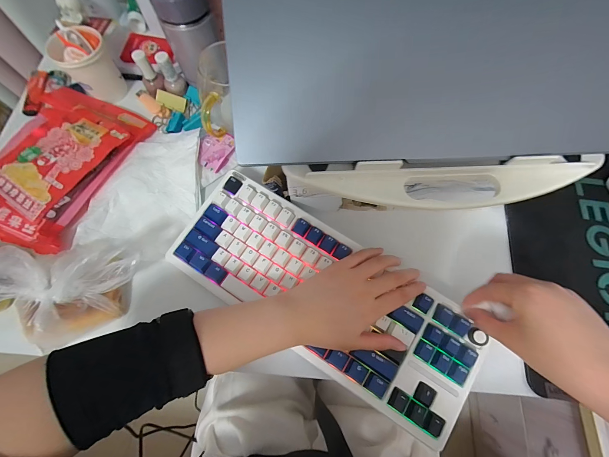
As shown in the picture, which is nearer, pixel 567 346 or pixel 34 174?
pixel 567 346

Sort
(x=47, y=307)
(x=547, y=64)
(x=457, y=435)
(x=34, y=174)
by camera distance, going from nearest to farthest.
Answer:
1. (x=547, y=64)
2. (x=47, y=307)
3. (x=34, y=174)
4. (x=457, y=435)

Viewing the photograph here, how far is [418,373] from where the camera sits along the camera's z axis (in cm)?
28.3

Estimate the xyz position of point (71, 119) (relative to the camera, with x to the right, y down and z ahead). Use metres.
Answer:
(-0.331, -0.154, 0.383)

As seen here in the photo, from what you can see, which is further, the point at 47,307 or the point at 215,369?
the point at 47,307

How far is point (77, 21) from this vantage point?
1.267 ft

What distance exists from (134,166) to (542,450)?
1065 mm

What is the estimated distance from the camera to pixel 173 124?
40.4 centimetres

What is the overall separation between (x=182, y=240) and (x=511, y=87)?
382 mm

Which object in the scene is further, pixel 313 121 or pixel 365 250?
pixel 365 250

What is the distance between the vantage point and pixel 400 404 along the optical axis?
0.277 metres

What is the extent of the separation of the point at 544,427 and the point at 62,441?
3.112ft

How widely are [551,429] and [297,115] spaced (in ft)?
3.002

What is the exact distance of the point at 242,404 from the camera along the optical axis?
454 millimetres

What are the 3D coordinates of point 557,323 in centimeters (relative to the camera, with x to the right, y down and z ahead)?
(19.5, 7.3, 20.7)

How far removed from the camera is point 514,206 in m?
0.375

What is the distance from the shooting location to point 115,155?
1.218ft

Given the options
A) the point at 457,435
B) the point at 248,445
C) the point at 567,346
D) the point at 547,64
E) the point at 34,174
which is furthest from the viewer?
the point at 457,435

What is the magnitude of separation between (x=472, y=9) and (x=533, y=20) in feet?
0.168

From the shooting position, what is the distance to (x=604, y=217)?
372mm

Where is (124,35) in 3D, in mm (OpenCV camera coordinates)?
(-289, -310, 434)

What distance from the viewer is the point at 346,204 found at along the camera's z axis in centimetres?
35.9

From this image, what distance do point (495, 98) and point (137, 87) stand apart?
0.508 metres
